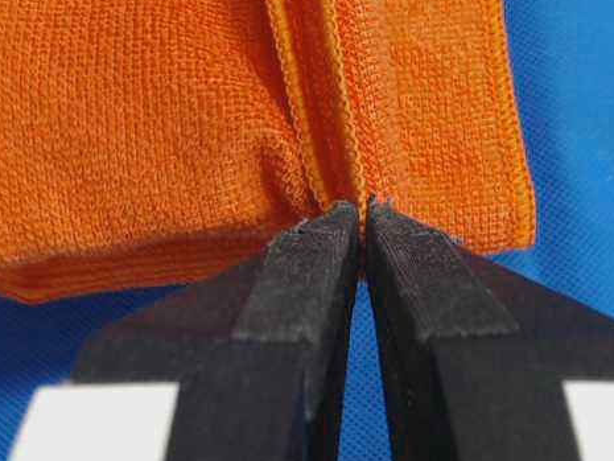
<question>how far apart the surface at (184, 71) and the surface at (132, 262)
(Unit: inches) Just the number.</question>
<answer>1.6</answer>
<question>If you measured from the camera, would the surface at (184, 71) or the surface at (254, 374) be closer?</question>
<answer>surface at (254, 374)</answer>
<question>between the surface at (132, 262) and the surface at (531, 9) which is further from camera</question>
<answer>surface at (531, 9)</answer>
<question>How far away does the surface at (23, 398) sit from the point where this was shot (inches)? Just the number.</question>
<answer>7.6</answer>
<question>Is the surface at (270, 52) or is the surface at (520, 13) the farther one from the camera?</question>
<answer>surface at (520, 13)</answer>
